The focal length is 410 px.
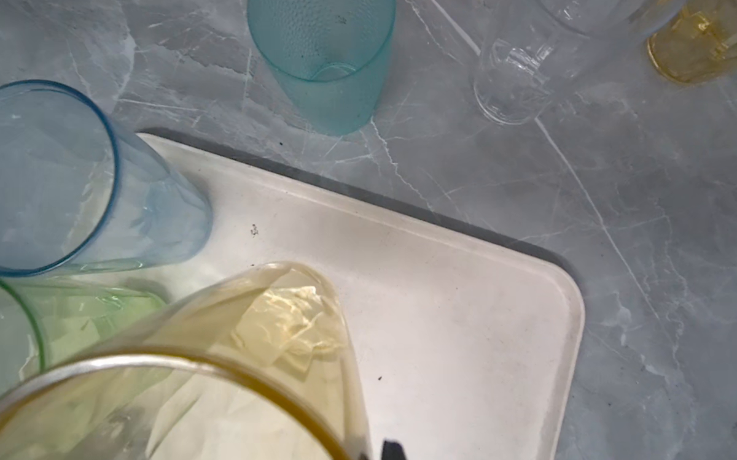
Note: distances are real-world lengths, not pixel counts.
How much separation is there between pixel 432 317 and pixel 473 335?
0.107 ft

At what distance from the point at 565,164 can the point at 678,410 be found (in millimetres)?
189

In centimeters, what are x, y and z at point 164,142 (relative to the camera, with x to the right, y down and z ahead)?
(-15.6, -6.3, 31.7)

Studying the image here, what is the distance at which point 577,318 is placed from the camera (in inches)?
11.90

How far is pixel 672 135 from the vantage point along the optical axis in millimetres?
329

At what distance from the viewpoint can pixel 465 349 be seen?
308 millimetres

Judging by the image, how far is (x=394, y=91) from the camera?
33.4cm

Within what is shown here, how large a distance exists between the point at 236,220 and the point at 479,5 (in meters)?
0.256

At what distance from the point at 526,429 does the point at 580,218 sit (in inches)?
6.04

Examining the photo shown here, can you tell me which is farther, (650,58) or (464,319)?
(650,58)

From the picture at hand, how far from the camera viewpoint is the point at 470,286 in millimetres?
312

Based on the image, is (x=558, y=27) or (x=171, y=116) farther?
(x=171, y=116)

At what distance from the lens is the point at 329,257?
12.45 inches

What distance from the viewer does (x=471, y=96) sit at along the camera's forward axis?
1.094 feet

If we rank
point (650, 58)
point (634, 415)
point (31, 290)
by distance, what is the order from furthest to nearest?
point (650, 58) → point (634, 415) → point (31, 290)

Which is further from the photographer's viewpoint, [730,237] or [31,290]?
[730,237]

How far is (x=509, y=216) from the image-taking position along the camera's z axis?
322mm

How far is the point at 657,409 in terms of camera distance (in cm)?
30.6

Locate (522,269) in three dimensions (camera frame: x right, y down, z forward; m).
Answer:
(0.117, 0.028, 0.313)

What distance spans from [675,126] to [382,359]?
28.7 centimetres

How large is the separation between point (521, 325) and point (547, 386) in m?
0.045

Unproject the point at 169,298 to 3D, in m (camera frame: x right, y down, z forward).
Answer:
(-0.151, 0.049, 0.314)

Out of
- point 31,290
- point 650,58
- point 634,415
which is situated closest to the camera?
point 31,290
